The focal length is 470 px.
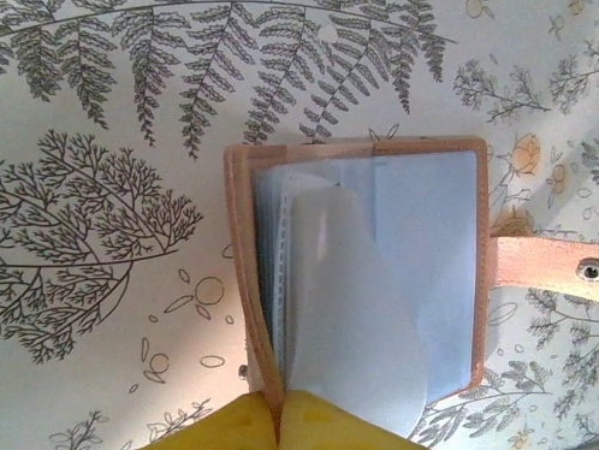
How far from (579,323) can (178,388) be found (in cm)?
20.8

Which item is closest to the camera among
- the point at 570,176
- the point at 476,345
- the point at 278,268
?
the point at 278,268

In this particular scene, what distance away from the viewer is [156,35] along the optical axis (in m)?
0.125

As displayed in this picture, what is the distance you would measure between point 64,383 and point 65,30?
0.300ft

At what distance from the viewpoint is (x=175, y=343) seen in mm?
136

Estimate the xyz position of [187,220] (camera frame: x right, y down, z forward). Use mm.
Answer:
(-33, -1, 134)

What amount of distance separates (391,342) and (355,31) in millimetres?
100

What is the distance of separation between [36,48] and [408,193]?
0.118 meters

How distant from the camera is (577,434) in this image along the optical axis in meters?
0.257

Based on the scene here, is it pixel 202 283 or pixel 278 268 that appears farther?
pixel 202 283

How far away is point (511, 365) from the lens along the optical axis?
219 millimetres

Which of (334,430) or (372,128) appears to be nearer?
(334,430)

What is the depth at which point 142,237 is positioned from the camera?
5.05 inches

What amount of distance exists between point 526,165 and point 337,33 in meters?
0.108

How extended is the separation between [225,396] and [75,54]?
0.107 m

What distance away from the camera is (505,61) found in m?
0.195

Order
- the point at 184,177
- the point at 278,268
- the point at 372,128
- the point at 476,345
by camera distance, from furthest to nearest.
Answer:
the point at 476,345 → the point at 372,128 → the point at 184,177 → the point at 278,268

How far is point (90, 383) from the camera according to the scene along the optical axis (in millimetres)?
124

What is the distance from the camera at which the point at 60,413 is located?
4.76 inches

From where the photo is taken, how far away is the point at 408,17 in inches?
6.61

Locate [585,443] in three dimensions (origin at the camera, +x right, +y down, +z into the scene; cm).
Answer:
(15.8, 12.1, 26.2)

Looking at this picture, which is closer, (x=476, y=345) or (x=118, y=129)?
(x=118, y=129)

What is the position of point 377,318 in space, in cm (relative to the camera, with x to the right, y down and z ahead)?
(2.1, 2.6, 12.9)
